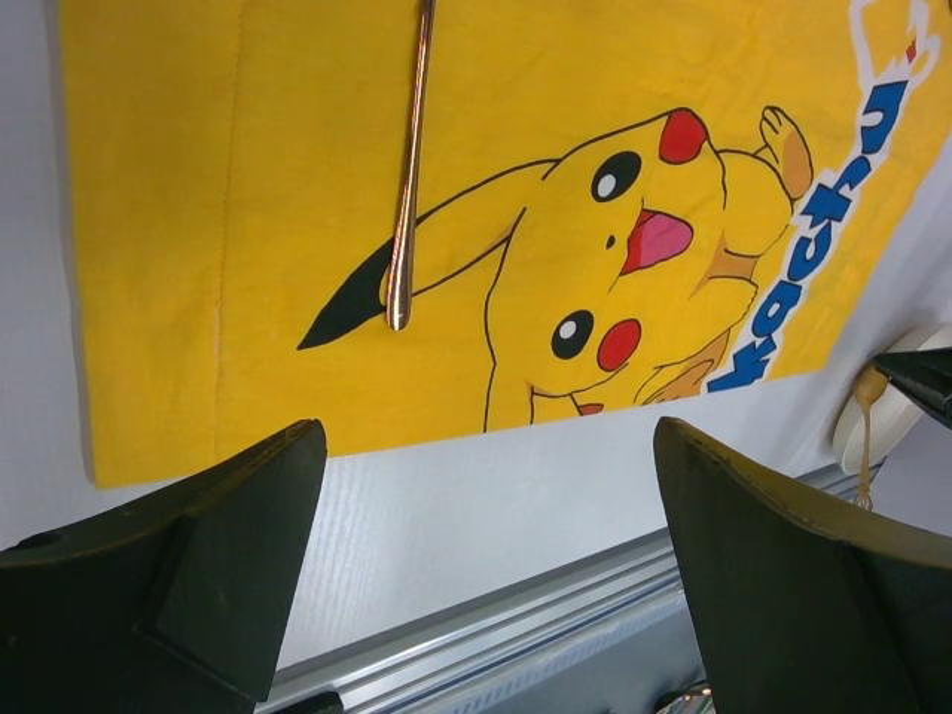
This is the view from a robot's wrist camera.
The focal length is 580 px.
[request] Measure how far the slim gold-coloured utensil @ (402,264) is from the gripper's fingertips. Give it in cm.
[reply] About 11.1 centimetres from the slim gold-coloured utensil @ (402,264).
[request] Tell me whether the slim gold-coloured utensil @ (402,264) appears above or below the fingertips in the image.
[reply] The slim gold-coloured utensil @ (402,264) appears above the fingertips in the image.
